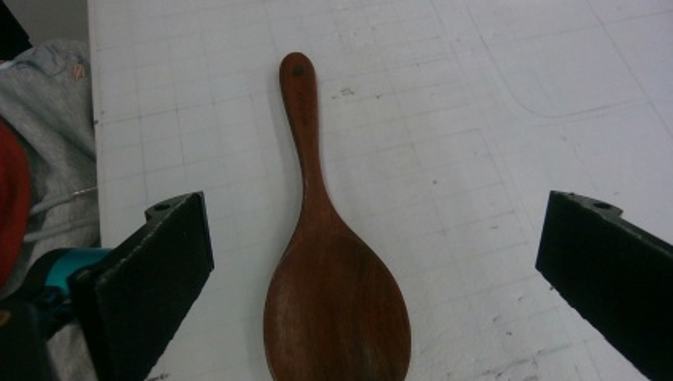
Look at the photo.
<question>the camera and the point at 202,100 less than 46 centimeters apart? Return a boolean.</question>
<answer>true</answer>
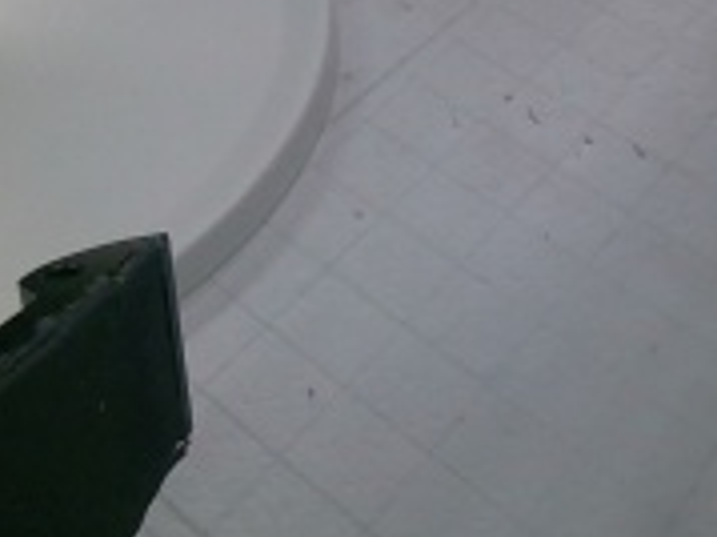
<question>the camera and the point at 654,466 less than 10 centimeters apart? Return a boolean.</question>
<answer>false</answer>
